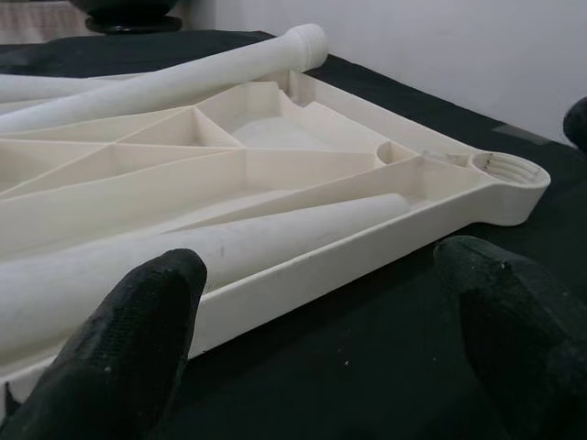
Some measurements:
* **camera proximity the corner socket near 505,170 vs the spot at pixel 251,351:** the spot at pixel 251,351
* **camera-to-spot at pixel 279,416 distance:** 159 mm
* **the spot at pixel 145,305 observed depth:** 69 mm
